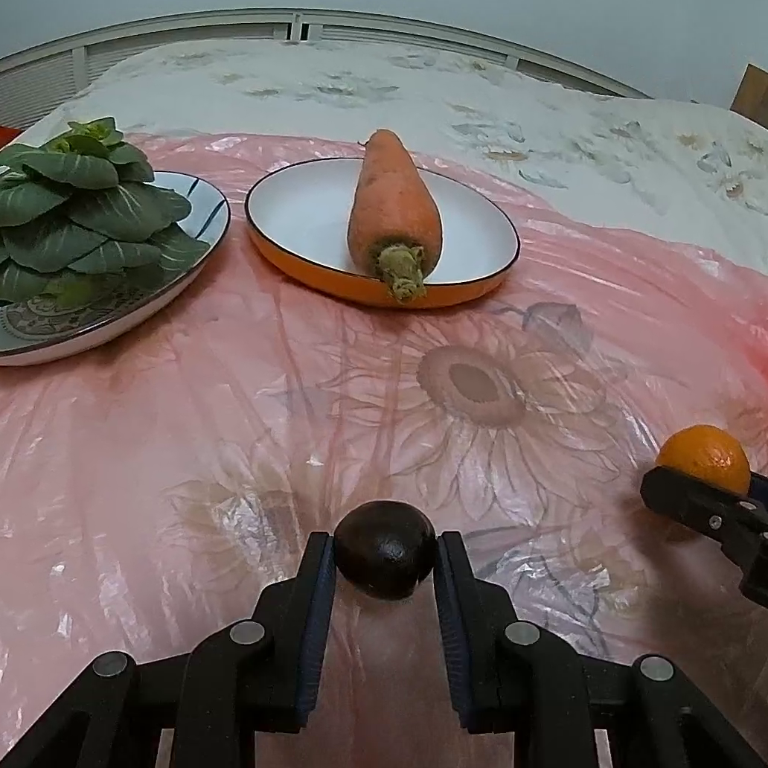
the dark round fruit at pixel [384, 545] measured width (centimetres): 2.5
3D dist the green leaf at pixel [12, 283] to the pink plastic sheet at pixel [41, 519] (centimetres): 10.1
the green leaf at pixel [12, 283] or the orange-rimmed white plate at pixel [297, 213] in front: green leaf
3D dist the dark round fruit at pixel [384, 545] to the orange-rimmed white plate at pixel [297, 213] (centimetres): 22.0
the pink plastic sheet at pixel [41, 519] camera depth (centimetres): 12.2
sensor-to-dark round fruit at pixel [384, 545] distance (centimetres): 10.8
